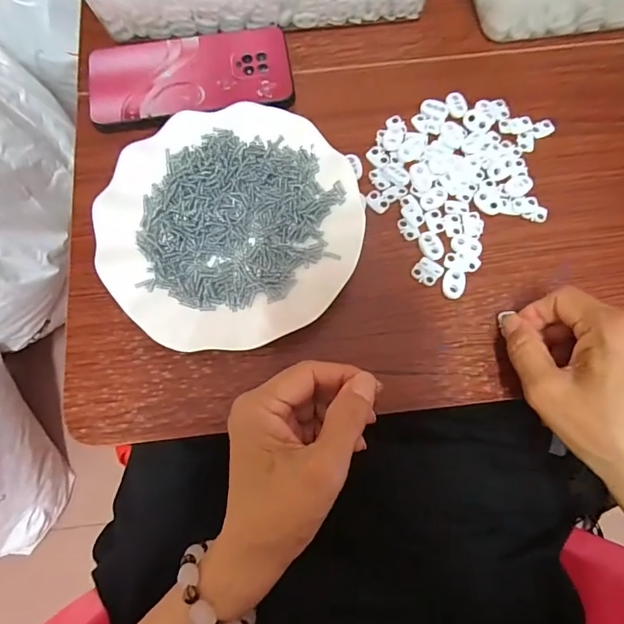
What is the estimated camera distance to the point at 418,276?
321 millimetres

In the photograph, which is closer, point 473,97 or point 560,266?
point 560,266

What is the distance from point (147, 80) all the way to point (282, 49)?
0.114 m

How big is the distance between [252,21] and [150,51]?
90 mm

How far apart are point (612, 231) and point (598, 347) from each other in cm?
14.4

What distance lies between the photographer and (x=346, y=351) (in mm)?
309

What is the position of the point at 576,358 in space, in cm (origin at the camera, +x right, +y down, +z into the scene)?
(15.2, 2.7, 25.3)

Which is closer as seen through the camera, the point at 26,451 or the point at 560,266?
the point at 560,266

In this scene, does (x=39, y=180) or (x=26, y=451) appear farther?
(x=26, y=451)

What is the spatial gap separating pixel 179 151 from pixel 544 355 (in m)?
0.292

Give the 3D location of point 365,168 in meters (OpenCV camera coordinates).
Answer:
(0.042, -0.113, 0.347)

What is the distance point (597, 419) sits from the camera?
0.762 feet

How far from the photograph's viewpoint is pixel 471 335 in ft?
1.019

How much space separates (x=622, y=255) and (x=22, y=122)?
0.677 meters

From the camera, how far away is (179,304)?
0.303 m

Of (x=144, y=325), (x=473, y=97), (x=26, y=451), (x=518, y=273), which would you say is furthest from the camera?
(x=26, y=451)

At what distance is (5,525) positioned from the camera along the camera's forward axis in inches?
26.08

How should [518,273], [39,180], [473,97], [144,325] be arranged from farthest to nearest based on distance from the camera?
[39,180]
[473,97]
[518,273]
[144,325]

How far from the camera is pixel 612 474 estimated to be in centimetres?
23.1

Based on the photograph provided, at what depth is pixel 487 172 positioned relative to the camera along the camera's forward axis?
0.340 metres

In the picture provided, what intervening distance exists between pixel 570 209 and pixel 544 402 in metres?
0.167

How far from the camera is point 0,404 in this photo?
0.634m

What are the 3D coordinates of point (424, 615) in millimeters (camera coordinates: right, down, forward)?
(89, 240, 346)
